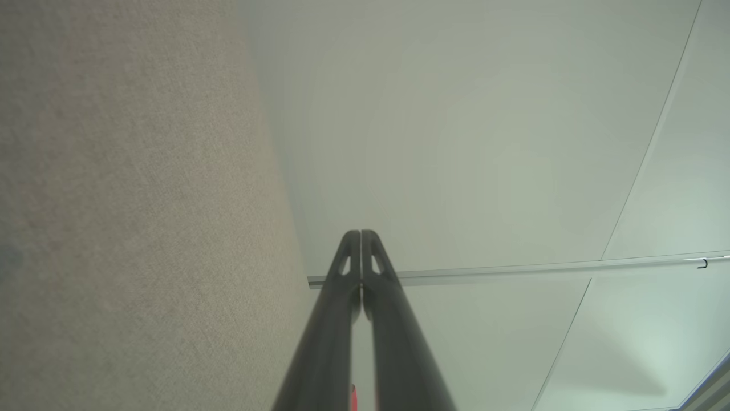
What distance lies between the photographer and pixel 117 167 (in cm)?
14.5

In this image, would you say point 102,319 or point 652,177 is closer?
point 102,319

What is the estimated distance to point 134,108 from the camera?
15.8 cm

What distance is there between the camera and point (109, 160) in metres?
0.14

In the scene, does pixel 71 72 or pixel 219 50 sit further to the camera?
pixel 219 50

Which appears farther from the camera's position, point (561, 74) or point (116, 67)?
point (561, 74)

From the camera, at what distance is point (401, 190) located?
2.554ft

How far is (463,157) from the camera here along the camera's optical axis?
73.3cm

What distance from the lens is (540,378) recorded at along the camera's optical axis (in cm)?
107.7

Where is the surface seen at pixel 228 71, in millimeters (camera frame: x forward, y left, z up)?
(279, 137, 150)

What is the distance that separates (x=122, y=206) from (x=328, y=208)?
2.148 feet

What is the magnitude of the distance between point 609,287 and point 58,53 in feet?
4.16

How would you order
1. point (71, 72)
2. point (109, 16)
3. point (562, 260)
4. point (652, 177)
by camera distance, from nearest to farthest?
point (71, 72)
point (109, 16)
point (652, 177)
point (562, 260)

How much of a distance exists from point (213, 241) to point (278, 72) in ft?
1.80

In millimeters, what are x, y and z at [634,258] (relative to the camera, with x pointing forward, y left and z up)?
(855, -857, -124)

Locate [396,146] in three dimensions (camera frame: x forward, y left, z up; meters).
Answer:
(0.719, -0.082, 0.186)

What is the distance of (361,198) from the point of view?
31.01 inches

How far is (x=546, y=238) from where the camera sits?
854mm

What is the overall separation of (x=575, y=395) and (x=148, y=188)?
1560mm

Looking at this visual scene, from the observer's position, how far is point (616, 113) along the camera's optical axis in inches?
26.47

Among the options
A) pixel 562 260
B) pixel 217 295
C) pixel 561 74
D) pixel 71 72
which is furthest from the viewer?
pixel 562 260

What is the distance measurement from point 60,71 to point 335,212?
0.69 metres

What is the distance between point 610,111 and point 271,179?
32.37 inches
